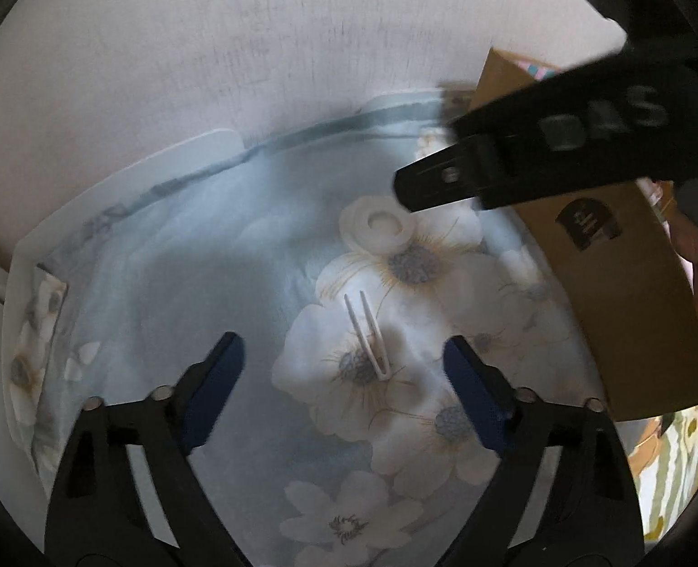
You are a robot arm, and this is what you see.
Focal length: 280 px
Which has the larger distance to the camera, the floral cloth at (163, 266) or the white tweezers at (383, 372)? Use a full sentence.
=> Of the floral cloth at (163, 266) and the white tweezers at (383, 372), the more remote from the camera is the floral cloth.
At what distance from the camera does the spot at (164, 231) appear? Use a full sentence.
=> The distance from the camera to the spot at (164, 231) is 19.0 cm.
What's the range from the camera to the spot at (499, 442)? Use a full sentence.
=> The distance between the lens and the spot at (499, 442) is 6.6 cm.
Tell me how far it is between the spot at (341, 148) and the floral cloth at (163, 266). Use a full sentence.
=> The distance from the spot at (341, 148) to the floral cloth at (163, 266) is 18.0 cm.
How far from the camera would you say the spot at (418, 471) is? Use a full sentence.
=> The scene depth at the spot at (418, 471) is 12.9 cm.
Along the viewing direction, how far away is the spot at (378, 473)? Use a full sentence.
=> The spot at (378, 473) appears at a camera distance of 12.9 cm.
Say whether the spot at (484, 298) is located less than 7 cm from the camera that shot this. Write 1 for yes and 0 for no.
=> 0
